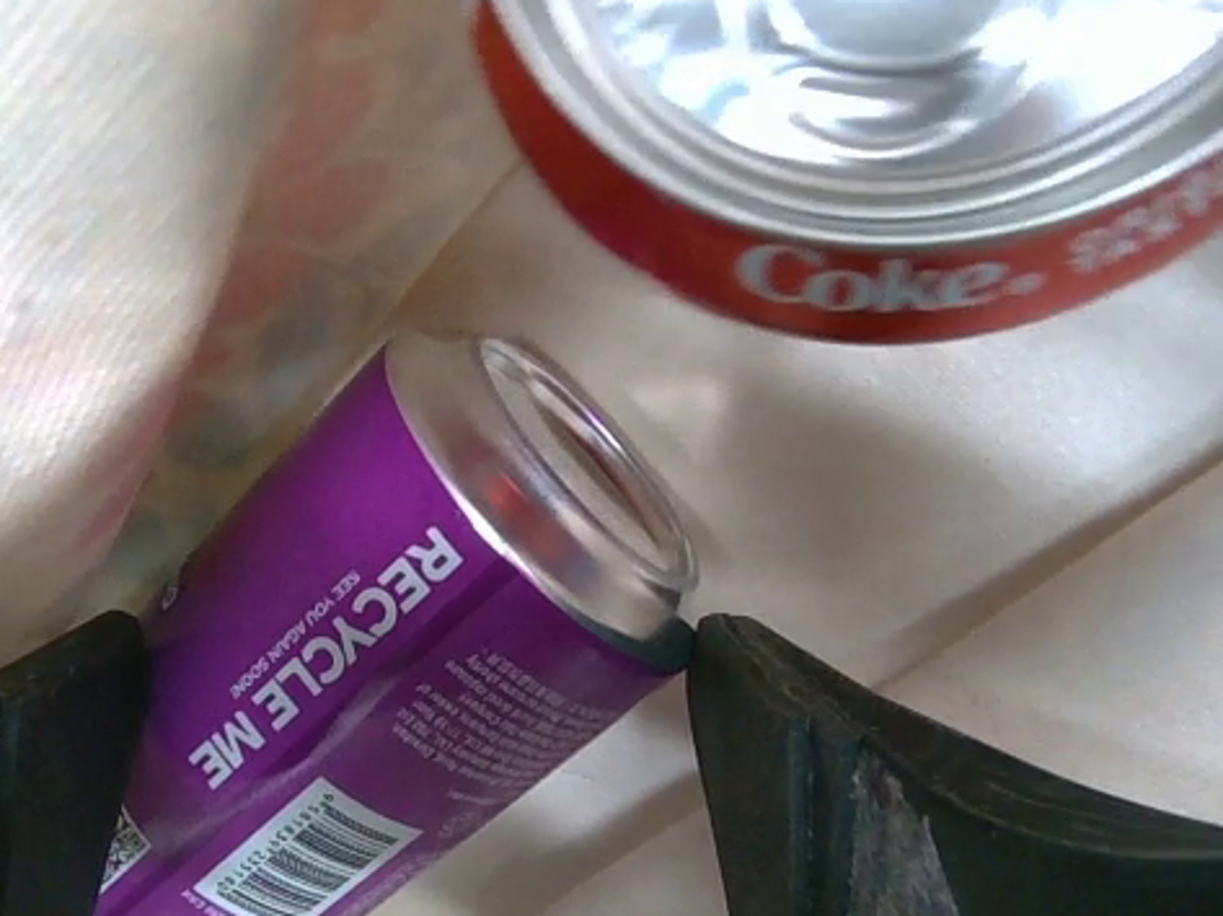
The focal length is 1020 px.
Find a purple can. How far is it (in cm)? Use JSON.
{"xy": [402, 743], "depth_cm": 13.0}
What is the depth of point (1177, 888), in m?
0.053
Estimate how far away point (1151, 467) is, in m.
0.153
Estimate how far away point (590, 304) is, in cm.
17.3
